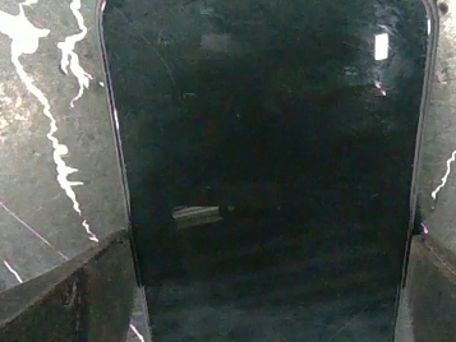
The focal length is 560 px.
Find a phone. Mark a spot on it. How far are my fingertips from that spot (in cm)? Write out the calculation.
Where the fingertips would meet: pixel (270, 246), depth ≈ 14.9 cm
Phone: pixel (270, 59), depth ≈ 11.7 cm
Ahead = object depth - fingertip depth = 11.7 - 14.9 = -3.2 cm
Right of the fingertips ≈ 0.2 cm
Down from the fingertips ≈ -4.3 cm
Distance = sqrt(ahead^2 + right^2 + down^2) = sqrt((-3.2)^2 + 0.2^2 + (-4.3)^2) = 5.4 cm
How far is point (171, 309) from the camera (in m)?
0.149
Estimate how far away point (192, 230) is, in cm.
13.7
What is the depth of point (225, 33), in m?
0.114
